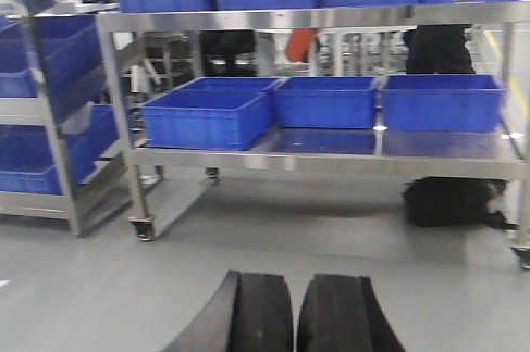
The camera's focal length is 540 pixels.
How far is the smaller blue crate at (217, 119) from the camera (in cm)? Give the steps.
True size ~ 48.0 cm
Edges: (143, 117), (268, 122)
Apparent size = sqrt((268 - 143)**2 + (122 - 117)**2) = 125 px
Depth = focal length * true size / apparent size = 540 * 48.0 / 125 = 207.4 cm
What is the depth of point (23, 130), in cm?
242.8
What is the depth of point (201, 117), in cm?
196.1
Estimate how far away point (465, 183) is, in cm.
213.5
